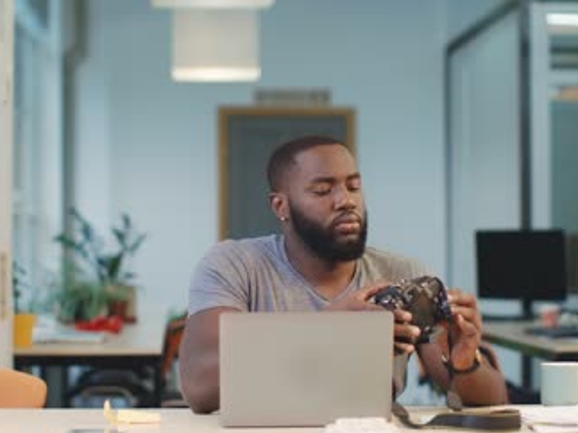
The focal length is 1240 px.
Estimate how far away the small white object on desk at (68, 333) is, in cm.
534.0
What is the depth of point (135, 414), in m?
2.447
